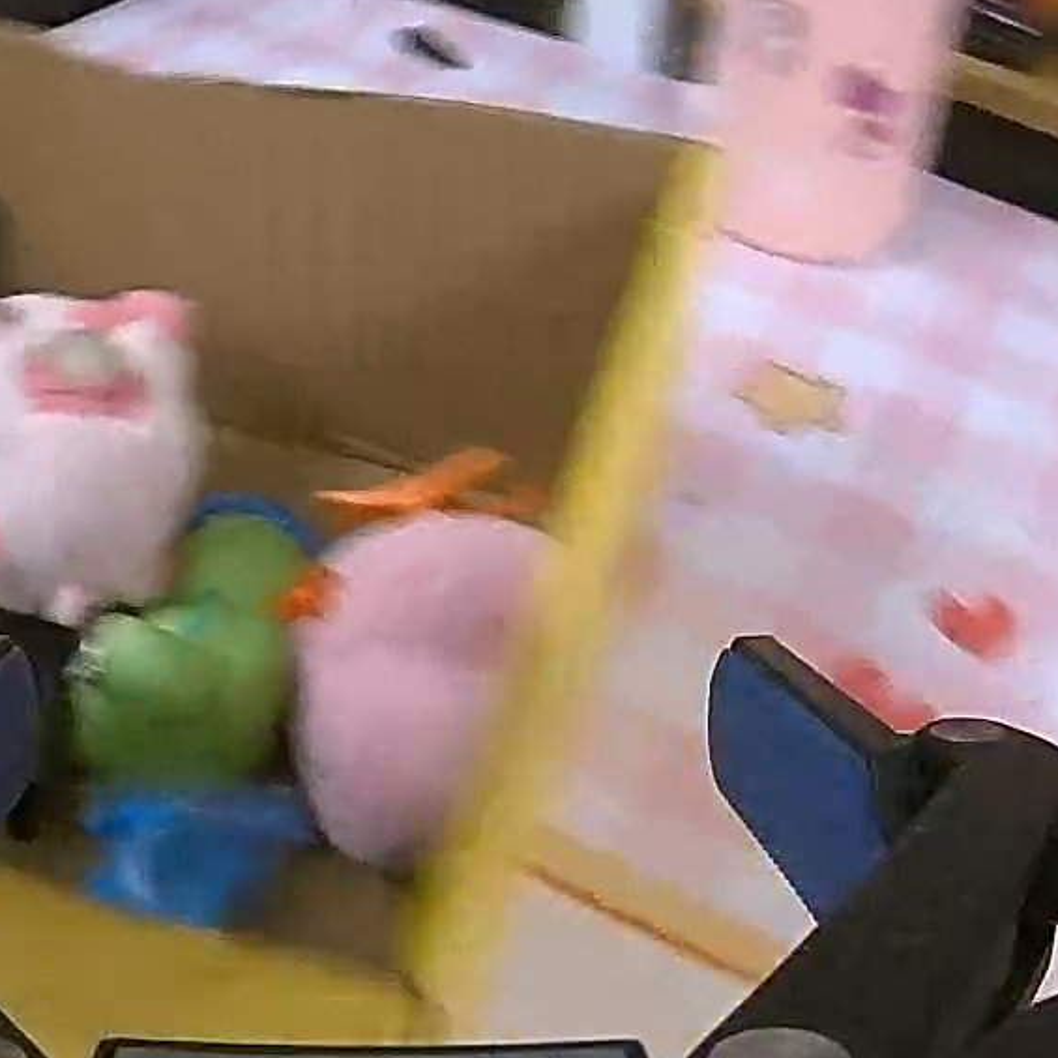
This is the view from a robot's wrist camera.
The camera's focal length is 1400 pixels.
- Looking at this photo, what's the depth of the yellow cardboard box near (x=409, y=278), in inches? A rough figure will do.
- 13 inches
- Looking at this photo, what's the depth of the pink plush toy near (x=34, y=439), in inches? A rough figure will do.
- 11 inches
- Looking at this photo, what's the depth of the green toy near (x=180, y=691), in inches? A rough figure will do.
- 11 inches
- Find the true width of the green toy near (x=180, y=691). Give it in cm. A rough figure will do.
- 4 centimetres
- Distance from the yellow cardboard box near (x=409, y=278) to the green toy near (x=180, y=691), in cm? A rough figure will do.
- 12 centimetres
